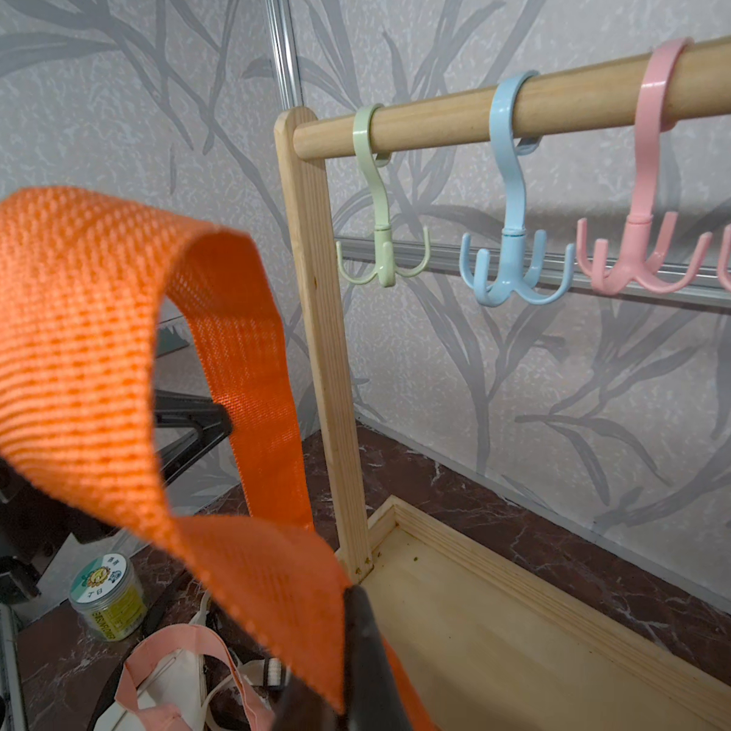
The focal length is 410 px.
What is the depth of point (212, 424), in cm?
19.9
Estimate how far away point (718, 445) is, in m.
0.493
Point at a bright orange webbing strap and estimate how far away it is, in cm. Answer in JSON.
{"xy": [75, 260], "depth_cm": 6.2}
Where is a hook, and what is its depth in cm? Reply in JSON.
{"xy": [384, 270], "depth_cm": 35.6}
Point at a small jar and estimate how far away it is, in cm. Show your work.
Location: (108, 589)
Endpoints: (87, 565), (133, 630)
Span in pixels = sqrt((133 - 87)**2 + (630 - 565)**2) = 80 px
True span ~ 11.1 cm
Depth = focal length * true span / span in pixels = 410 * 11.1 / 80 = 56.9 cm
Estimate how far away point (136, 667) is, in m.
0.490
